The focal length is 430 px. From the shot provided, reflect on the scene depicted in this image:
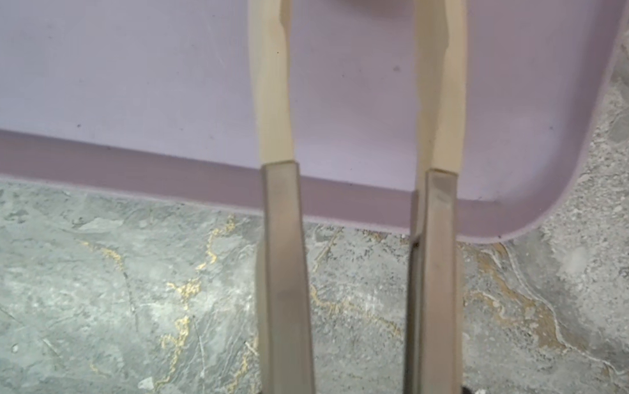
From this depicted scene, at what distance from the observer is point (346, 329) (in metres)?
0.18

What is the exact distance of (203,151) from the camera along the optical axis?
15.2cm

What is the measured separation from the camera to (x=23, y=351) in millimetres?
176

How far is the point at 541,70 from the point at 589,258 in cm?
8.2

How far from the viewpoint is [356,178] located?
0.16 m

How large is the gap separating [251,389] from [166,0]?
141 mm

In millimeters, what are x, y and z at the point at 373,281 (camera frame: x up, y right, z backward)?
(-31, 24, -173)

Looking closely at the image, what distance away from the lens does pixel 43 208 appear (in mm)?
161

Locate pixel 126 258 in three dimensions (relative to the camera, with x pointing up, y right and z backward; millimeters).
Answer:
(-20, -66, -166)

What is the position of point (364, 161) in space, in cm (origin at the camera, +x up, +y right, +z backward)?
(1.2, 1.9, -15.4)

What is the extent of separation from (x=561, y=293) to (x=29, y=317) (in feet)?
0.69

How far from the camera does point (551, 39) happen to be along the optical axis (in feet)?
0.46

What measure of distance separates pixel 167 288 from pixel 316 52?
98 mm

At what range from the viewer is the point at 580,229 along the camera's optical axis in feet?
0.55

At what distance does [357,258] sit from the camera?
0.17 m

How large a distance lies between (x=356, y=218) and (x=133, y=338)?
0.317 ft

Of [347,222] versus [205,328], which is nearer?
[347,222]

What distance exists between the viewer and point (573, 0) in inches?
5.36

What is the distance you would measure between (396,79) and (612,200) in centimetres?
10.6

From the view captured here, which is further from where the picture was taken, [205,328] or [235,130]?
[205,328]
